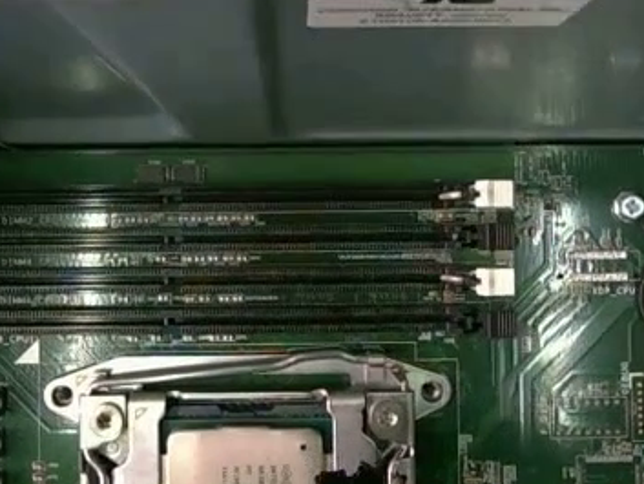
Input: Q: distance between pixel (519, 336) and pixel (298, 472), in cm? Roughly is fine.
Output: 7
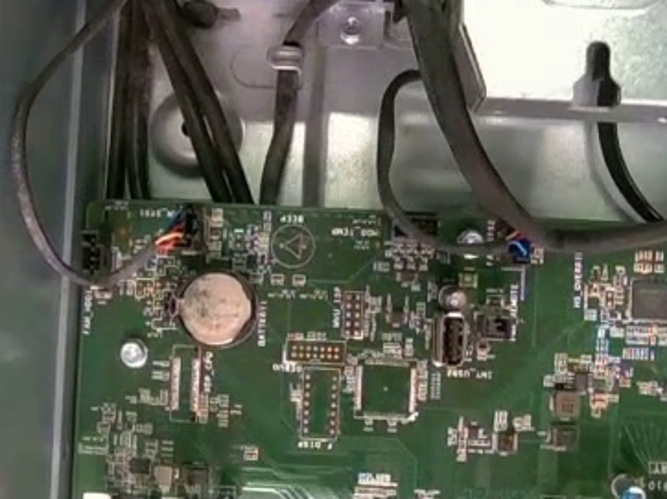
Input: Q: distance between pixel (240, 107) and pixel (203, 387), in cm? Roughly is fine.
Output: 9
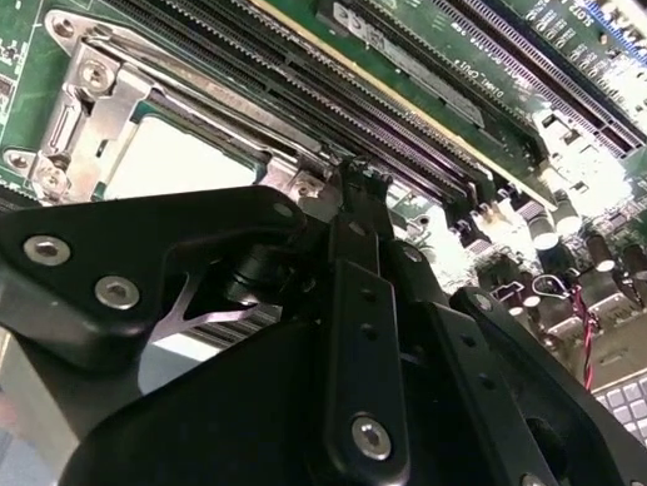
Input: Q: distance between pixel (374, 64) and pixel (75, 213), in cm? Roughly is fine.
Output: 7
